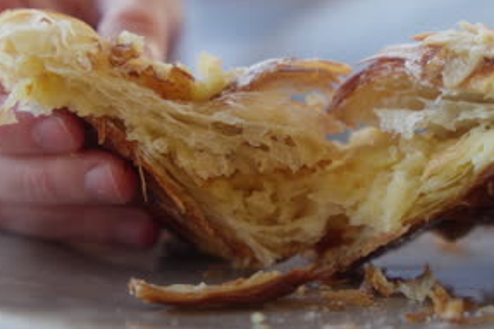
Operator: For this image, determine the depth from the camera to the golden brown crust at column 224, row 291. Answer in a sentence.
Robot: Relative to the camera, the golden brown crust at column 224, row 291 sits at a depth of 31.6 cm.
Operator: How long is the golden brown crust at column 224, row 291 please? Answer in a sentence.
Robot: Taking its longest dimension, the golden brown crust at column 224, row 291 measures about 5.0 cm.
